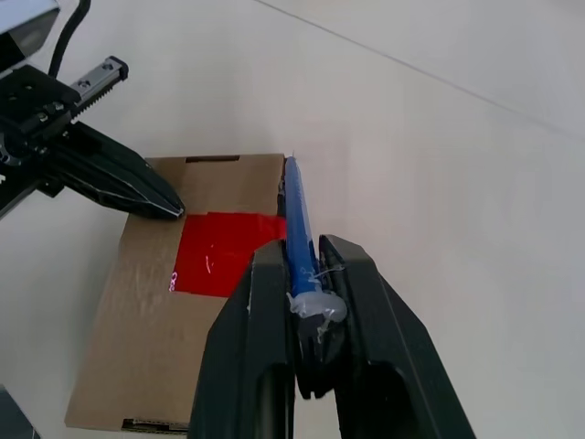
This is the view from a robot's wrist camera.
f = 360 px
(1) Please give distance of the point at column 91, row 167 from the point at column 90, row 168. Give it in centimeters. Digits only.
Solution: 0.1
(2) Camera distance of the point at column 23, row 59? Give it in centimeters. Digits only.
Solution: 15.5
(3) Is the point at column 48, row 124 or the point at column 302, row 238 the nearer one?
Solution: point at column 302, row 238
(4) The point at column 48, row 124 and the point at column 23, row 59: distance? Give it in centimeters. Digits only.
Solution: 2.8
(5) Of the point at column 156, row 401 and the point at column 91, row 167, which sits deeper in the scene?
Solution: point at column 91, row 167
